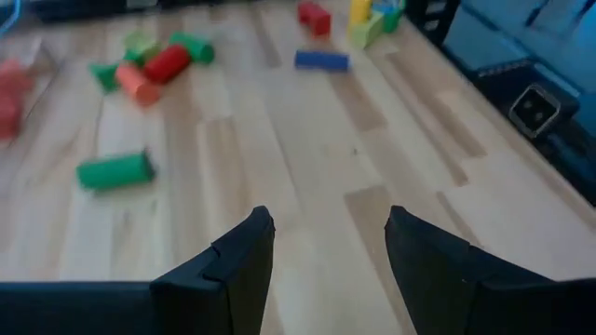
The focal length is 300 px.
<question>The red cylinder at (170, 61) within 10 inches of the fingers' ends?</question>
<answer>nope</answer>
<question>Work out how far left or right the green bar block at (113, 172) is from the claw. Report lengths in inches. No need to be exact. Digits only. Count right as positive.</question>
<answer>-8</answer>
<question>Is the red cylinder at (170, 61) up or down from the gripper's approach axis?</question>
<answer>up</answer>
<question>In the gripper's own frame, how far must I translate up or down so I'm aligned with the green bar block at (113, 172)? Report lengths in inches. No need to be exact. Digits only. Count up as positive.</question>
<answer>-2</answer>
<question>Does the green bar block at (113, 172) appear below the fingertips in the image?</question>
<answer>nope</answer>
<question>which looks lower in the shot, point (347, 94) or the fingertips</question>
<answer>the fingertips</answer>
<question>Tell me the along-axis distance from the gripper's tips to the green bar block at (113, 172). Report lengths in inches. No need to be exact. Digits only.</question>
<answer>7</answer>
